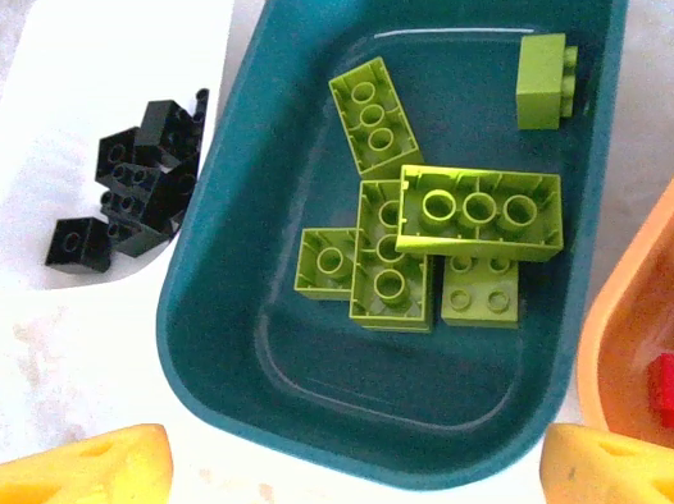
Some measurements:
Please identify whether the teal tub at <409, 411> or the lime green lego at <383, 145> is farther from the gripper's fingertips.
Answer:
The lime green lego.
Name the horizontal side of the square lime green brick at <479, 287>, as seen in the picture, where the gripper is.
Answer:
Left.
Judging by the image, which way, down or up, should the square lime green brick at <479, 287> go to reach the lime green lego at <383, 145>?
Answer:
Up.
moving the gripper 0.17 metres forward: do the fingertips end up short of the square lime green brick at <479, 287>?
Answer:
No.
